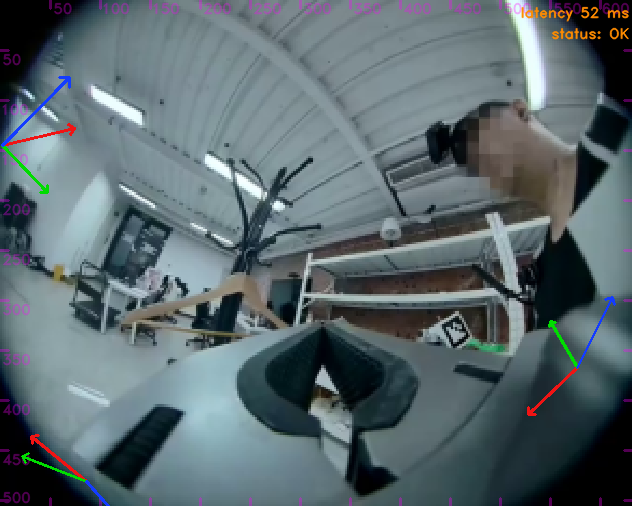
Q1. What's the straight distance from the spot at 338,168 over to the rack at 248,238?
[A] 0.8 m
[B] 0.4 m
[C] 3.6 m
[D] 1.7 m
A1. D

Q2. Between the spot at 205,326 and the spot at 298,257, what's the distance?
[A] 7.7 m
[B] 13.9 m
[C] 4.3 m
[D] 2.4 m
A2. D

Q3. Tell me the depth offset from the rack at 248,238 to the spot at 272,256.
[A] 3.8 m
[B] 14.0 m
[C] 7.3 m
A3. A

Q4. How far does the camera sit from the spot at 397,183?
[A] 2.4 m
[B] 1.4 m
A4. B

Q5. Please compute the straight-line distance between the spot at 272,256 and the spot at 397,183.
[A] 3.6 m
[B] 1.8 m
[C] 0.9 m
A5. A

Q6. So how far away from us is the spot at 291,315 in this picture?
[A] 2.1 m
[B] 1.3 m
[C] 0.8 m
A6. A

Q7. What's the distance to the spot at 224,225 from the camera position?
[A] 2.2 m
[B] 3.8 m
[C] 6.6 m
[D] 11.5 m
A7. B

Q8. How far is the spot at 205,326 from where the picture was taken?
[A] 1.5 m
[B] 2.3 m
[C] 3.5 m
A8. B

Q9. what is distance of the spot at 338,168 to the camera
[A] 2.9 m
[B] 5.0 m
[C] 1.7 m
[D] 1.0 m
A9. C

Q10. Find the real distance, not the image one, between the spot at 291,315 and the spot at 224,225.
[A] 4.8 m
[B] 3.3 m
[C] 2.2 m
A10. B

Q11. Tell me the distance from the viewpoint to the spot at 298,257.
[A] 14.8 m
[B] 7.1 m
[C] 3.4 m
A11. C

